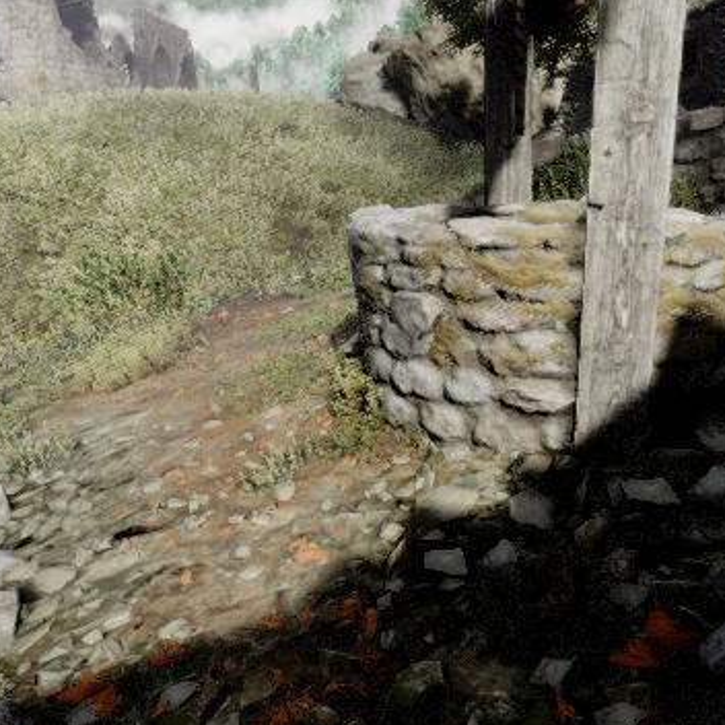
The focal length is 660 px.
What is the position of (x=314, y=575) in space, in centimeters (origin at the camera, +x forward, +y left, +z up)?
(223, 16, -74)

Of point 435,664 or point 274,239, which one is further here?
point 274,239

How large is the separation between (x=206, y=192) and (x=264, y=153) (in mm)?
1619

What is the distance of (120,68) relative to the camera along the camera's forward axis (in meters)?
40.5

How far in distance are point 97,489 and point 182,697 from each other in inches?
70.2

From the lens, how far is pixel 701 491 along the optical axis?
209cm

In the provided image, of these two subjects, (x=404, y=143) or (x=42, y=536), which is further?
(x=404, y=143)

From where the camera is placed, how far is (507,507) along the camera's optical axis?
2.31 m

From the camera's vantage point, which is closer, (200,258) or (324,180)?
(200,258)

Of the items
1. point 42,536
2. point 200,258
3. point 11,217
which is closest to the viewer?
point 42,536

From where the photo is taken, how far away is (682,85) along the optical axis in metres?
17.8

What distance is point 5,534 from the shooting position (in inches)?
126

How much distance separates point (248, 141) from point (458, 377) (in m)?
8.48

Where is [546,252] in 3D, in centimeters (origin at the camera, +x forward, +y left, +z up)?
(242, -68, 40)

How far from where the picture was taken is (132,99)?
11.4 meters

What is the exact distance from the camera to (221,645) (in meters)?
2.04

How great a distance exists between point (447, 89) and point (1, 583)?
26.3m

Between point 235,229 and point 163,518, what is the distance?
236 inches

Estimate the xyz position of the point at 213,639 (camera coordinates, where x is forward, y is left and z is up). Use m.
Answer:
(2.08, 0.48, -0.89)

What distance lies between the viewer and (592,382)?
245 cm

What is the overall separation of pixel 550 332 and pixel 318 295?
3.72 m

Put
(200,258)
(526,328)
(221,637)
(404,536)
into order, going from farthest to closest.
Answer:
1. (200,258)
2. (526,328)
3. (404,536)
4. (221,637)

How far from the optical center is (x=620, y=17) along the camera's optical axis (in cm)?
216
